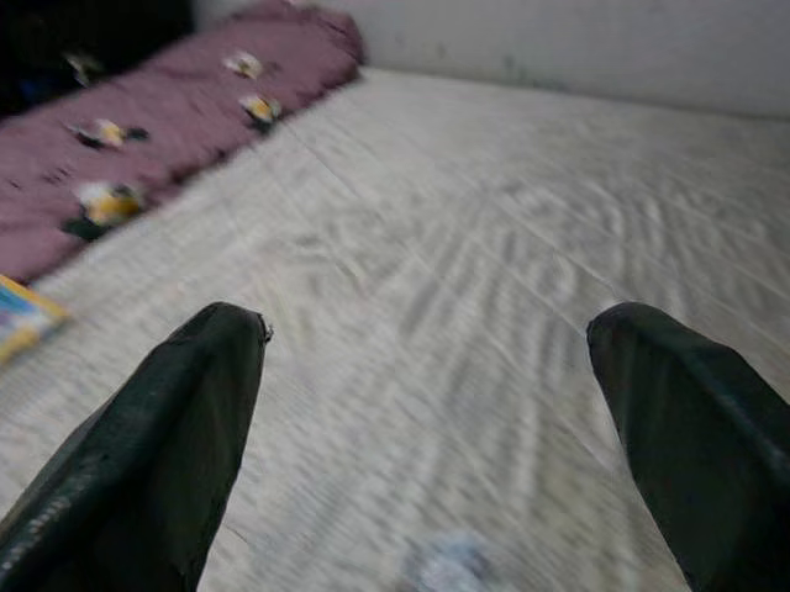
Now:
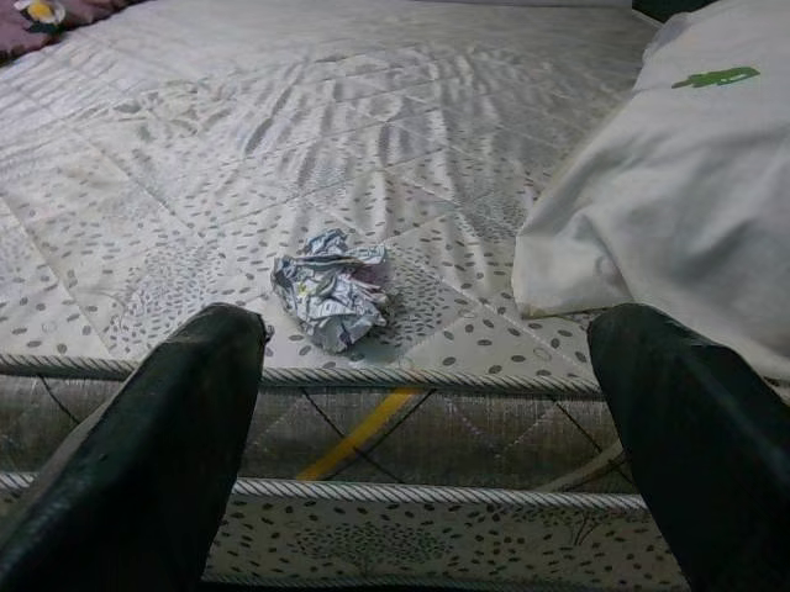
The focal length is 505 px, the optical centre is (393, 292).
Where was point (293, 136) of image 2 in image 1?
[454, 319]
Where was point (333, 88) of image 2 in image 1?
[505, 241]
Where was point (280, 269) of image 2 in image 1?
[408, 586]
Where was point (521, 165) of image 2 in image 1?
hidden
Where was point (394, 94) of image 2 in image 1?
[568, 259]
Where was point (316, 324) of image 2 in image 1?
out of view
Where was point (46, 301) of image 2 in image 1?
hidden
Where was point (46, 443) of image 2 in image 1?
out of view
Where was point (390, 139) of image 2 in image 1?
[554, 343]
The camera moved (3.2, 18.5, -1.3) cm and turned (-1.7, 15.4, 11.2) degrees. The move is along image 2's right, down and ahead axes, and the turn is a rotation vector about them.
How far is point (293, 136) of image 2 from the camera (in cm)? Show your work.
Match in image 1: (454, 319)
Lens distortion: small
Corrected for the turn = (454, 319) rotated by (1.7, -15.4, -11.2) degrees = (321, 305)
Shift in y = 305 − 136 = 169 px
Pixels from centre = 305 − 292 = 13 px
Depth = (focal length × move down − pixels from centre × move ahead) / shift = (505 × 18.5 − 13 × (-1.3)) / 169 = (9342.5 − (-16.9)) / 169 = 9359.4 / 169 = 55.4 cm
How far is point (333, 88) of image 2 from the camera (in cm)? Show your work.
Match in image 1: (505, 241)
Lens distortion: small
Corrected for the turn = (505, 241) rotated by (1.7, -15.4, -11.2) degrees = (355, 220)
Shift in y = 220 − 88 = 132 px
Pixels from centre = 220 − 292 = -72 px
Depth = (focal length × move down − pixels from centre × move ahead) / shift = (505 × 18.5 − (-72) × (-1.3)) / 132 = (9342.5 − 93.6) / 132 = 9248.9 / 132 = 70.1 cm
